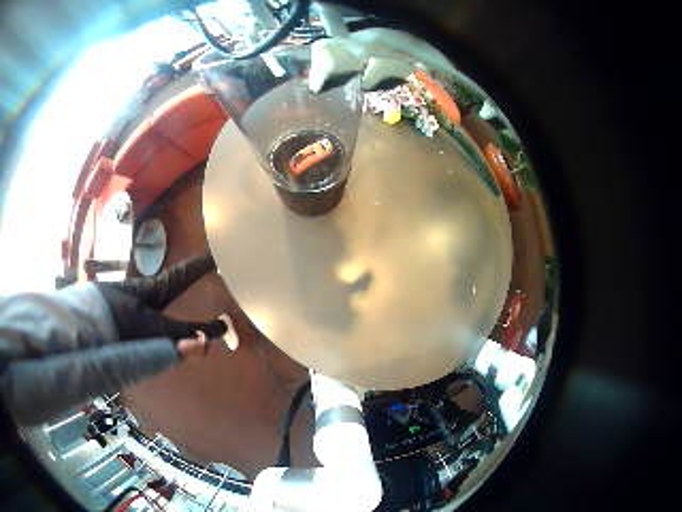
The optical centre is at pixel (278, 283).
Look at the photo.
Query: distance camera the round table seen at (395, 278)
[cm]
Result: 24 centimetres
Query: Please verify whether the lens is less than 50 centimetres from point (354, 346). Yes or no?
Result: yes
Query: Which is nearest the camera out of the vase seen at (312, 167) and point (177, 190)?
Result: the vase seen at (312, 167)
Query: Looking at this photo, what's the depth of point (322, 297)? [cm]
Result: 27 centimetres
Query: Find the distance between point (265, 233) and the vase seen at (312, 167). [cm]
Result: 16 centimetres
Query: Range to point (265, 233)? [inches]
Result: 11 inches
